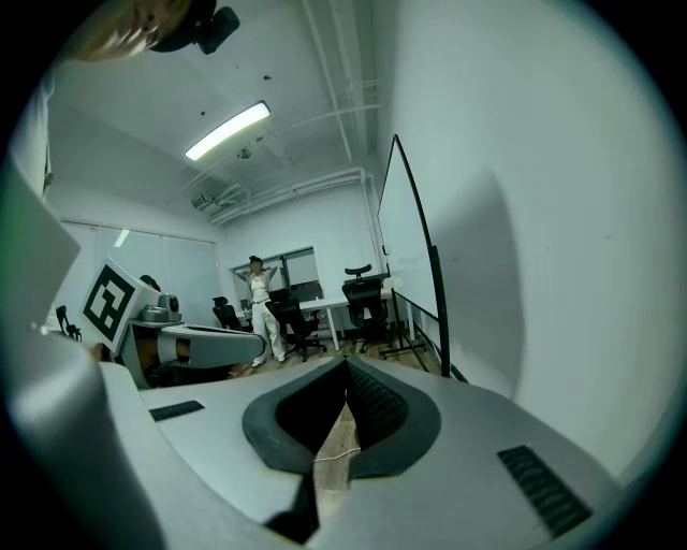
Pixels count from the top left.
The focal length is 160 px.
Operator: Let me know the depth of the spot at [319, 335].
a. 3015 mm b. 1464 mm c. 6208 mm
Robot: a
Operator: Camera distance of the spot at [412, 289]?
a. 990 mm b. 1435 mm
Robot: a
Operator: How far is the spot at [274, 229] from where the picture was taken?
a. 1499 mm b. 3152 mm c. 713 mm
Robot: b
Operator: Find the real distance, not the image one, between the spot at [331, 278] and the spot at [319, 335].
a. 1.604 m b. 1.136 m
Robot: b
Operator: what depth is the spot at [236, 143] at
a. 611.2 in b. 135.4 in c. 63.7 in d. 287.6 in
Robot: c
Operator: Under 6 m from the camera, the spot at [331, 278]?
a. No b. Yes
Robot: b
